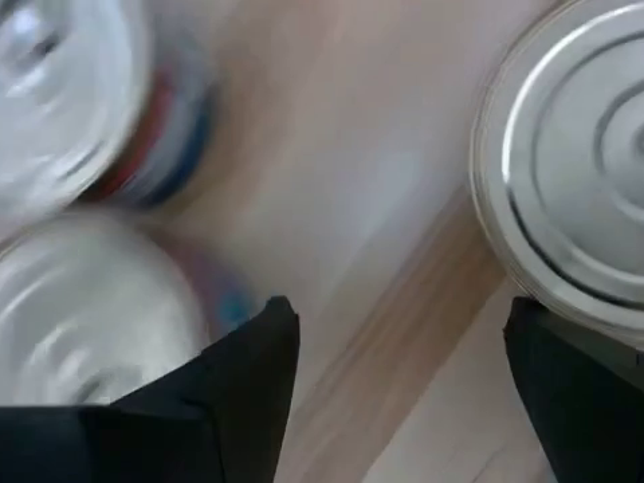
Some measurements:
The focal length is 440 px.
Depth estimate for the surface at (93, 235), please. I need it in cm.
12.7
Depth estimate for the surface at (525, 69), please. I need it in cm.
9.5
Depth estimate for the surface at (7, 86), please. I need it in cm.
12.7
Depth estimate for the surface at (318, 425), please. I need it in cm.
15.1
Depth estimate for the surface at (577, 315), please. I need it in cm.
9.0
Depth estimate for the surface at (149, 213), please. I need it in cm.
16.6
